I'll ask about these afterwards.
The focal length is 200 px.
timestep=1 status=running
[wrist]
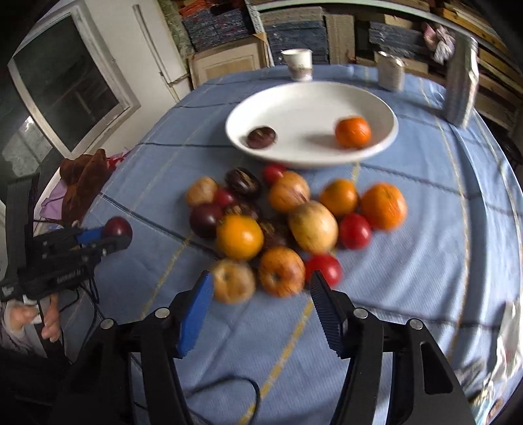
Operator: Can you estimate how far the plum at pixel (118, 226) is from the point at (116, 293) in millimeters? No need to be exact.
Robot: distance from the point at (116, 293) to the plum at pixel (118, 226) is roughly 104 millimeters
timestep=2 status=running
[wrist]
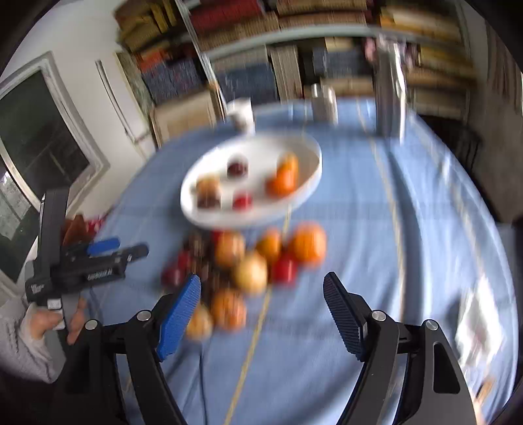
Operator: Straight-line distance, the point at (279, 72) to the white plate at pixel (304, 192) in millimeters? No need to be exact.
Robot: The straight-line distance between the point at (279, 72) and the white plate at pixel (304, 192) is 1223 millimeters.
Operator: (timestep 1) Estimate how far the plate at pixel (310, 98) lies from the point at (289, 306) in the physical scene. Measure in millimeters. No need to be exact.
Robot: The distance from the point at (289, 306) to the plate at pixel (310, 98) is 351 millimeters.
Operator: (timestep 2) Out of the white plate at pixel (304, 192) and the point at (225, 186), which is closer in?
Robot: Of the white plate at pixel (304, 192) and the point at (225, 186), the shallower in depth is the white plate at pixel (304, 192).
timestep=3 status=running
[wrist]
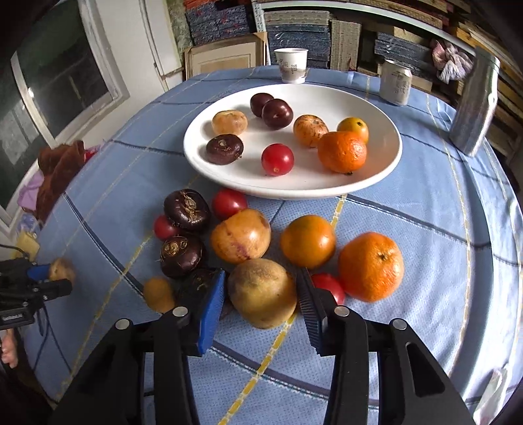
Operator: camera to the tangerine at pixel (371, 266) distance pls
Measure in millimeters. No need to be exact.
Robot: Along the camera's viewing axis, the tangerine at pixel (371, 266) is 104 millimeters out.
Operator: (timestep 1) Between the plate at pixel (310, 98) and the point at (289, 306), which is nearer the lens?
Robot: Checking the point at (289, 306) against the plate at pixel (310, 98), the one with less depth is the point at (289, 306).
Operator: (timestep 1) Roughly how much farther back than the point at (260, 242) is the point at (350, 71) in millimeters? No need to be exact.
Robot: The depth gap between the point at (260, 242) and the farther point at (350, 71) is 233 millimeters.
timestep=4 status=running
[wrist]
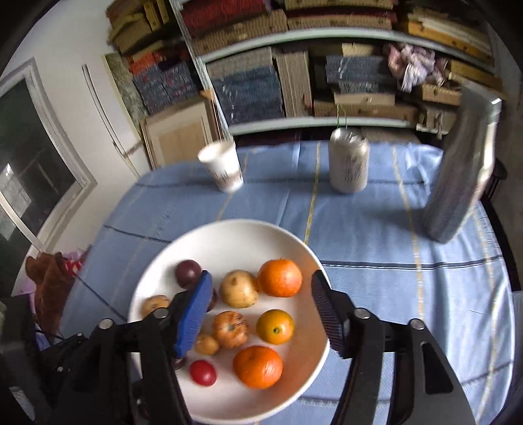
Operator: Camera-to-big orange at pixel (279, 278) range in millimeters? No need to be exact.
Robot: The big orange at pixel (279, 278) sits 190 millimeters from the camera.
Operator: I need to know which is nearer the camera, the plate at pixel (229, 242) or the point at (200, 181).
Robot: Of the point at (200, 181) and the plate at pixel (229, 242), the one nearer the lens is the plate at pixel (229, 242).
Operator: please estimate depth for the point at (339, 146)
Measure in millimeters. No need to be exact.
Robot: The point at (339, 146) appears at a camera distance of 260 millimeters.
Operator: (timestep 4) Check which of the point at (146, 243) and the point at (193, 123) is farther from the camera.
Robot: Seen from the camera, of the point at (146, 243) and the point at (193, 123) the further one is the point at (193, 123).
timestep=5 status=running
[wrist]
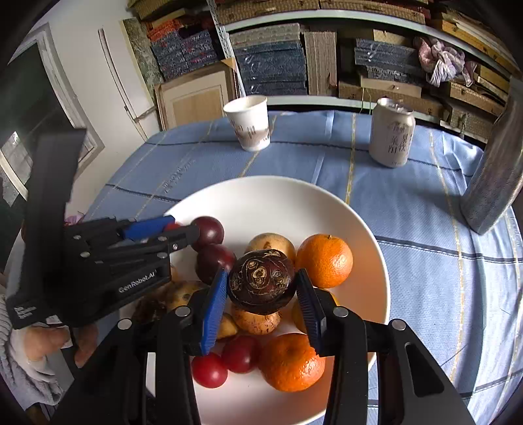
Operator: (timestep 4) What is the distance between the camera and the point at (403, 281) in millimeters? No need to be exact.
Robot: The camera is separated from the point at (403, 281) by 193 millimeters.
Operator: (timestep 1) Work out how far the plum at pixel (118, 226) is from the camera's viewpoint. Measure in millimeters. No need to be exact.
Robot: Along the camera's viewing axis, the plum at pixel (118, 226) is 187 millimeters out.
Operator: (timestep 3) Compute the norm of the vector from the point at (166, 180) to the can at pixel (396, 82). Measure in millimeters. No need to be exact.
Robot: The distance of the point at (166, 180) from the can at pixel (396, 82) is about 430 millimeters.
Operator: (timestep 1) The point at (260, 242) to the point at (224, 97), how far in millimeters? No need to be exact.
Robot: The distance of the point at (260, 242) from the point at (224, 97) is about 462 millimeters.
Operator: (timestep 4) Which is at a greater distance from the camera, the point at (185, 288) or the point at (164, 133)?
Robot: Of the point at (185, 288) and the point at (164, 133), the more distant from the viewpoint is the point at (164, 133).
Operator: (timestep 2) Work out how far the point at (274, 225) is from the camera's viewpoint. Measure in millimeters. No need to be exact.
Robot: Judging by eye, the point at (274, 225) is 289 millimeters from the camera.
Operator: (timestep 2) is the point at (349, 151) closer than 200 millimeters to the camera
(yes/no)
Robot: no
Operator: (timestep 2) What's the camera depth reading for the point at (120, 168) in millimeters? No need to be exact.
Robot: The point at (120, 168) has a depth from the camera of 1195 millimeters.
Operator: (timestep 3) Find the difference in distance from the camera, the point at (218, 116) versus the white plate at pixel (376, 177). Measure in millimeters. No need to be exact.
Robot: The front-to-back separation from the white plate at pixel (376, 177) back to the point at (218, 116) is 79 millimeters.
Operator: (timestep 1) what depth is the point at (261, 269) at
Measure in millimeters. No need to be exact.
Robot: The z-distance from the camera to the point at (261, 269) is 160 millimeters.
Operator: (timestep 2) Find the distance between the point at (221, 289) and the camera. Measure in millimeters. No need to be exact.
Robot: Seen from the camera, the point at (221, 289) lies at a depth of 220 millimeters.
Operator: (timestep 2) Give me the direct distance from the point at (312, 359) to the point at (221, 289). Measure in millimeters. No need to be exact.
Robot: From the point at (312, 359) to the point at (221, 289) it is 127 millimeters.
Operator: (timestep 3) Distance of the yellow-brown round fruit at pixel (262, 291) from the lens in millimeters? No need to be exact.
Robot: The distance from the camera to the yellow-brown round fruit at pixel (262, 291) is 104 millimeters.
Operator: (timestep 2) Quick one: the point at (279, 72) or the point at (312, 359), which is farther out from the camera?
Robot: Of the point at (312, 359) and the point at (279, 72), the one farther from the camera is the point at (279, 72).
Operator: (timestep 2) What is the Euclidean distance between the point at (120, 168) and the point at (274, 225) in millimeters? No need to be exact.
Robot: The distance from the point at (120, 168) to the point at (274, 225) is 1465 millimeters.
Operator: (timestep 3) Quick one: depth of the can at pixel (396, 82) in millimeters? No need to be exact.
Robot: The estimated depth of the can at pixel (396, 82) from the camera is 248 millimeters.
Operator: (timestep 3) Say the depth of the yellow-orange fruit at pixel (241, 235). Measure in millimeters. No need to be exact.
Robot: The depth of the yellow-orange fruit at pixel (241, 235) is 127 millimeters.
